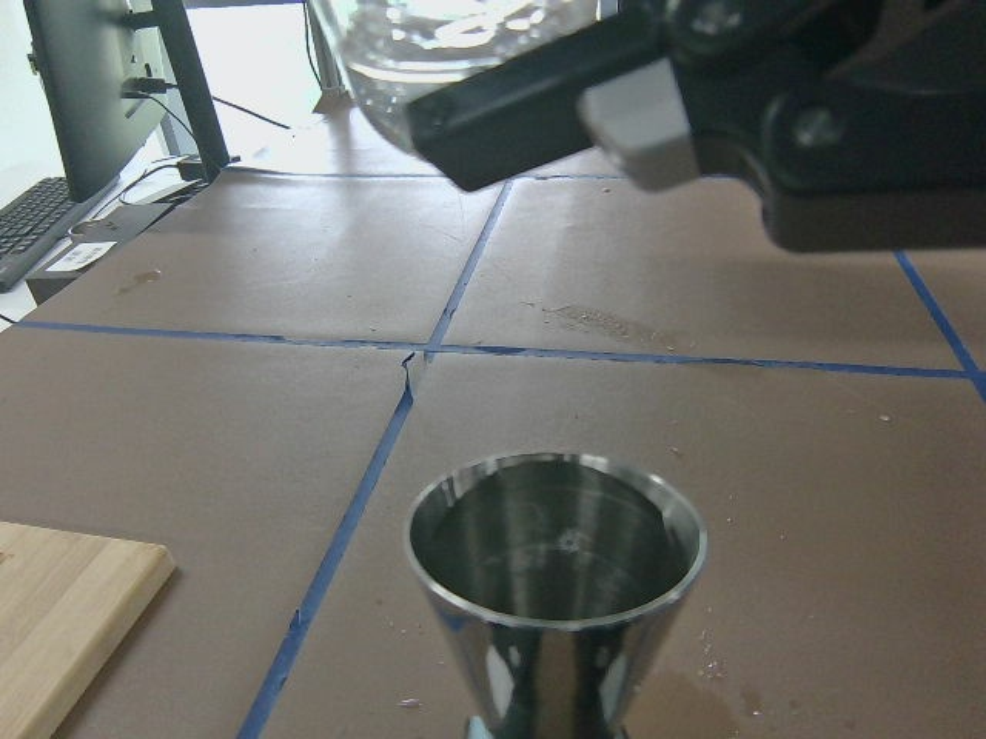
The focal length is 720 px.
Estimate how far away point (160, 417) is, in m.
0.53
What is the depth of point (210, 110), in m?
1.03
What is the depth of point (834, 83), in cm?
8.7
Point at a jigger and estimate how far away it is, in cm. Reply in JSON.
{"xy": [556, 562], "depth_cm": 17.2}
